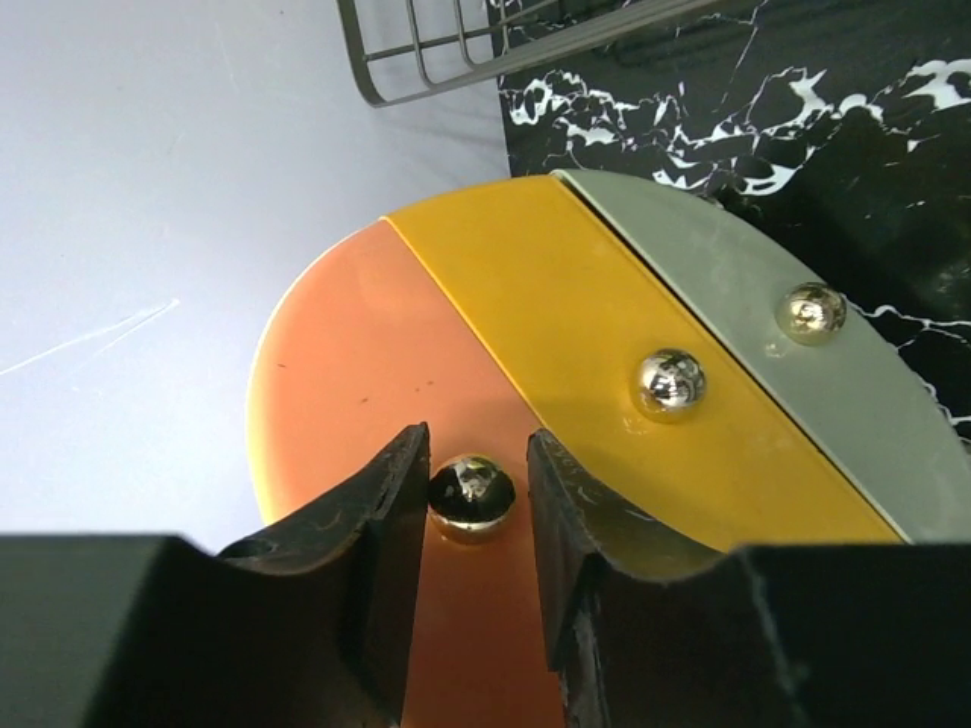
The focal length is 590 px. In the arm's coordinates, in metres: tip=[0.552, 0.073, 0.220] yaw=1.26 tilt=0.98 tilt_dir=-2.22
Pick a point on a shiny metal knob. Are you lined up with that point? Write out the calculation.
Shiny metal knob: at (810, 314)
Going straight down, the gripper lands at: (480, 446)
Gap right in the picture ≈ 0.021 m
Gap up in the picture ≈ 0.015 m
Picture right, in the arm's axes = (cos(yaw), sin(yaw)) = (cos(1.26), sin(1.26)) = (0.306, 0.952)
Picture up, in the arm's axes = (-sin(yaw), cos(yaw)) = (-0.952, 0.306)
Move = gap right * picture right + gap up * picture up = 0.021 * (0.306, 0.952) + 0.015 * (-0.952, 0.306) = (-0.008, 0.025) m
New position = tip + move = (0.552, 0.073) + (-0.008, 0.025) = (0.544, 0.098) m
Length of the move = sqrt((-0.008)^2 + 0.025^2) = 0.026 m
Lined up (within 0.02 m)? 0.026 >= 0.02, so no
